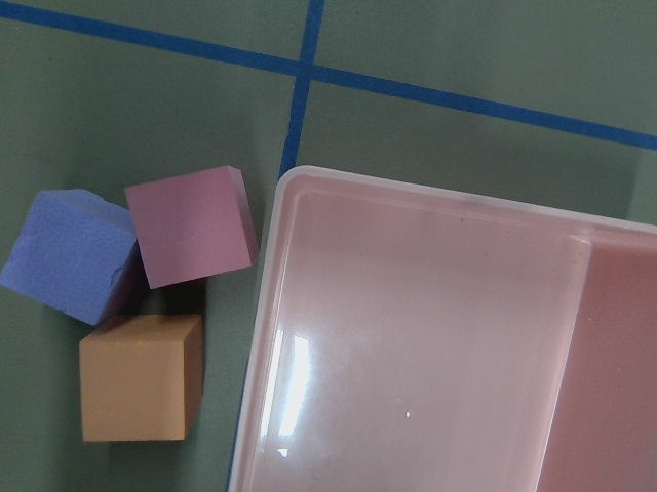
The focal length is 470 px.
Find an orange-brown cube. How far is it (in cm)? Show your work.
Pixel: (140, 361)
Opposite edges: (141, 315), (141, 440)
Apparent size = 440 − 315 = 125 px
Real size ≈ 8.1 cm
Distance from the camera = focal length × real size / apparent size = 470 × 8.1 / 125 = 30.5 cm
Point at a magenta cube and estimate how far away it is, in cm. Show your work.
Pixel: (192, 220)
Opposite edges: (182, 175), (204, 275)
Apparent size = √((204 − 182)² + (275 − 175)²) = 102 px
Real size ≈ 5.8 cm
Distance from the camera = focal length × real size / apparent size = 470 × 5.8 / 102 = 26.7 cm
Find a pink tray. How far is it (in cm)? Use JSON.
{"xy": [455, 342], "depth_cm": 34.8}
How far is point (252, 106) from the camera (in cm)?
32.0
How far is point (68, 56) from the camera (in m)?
0.31
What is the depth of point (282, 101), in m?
0.32
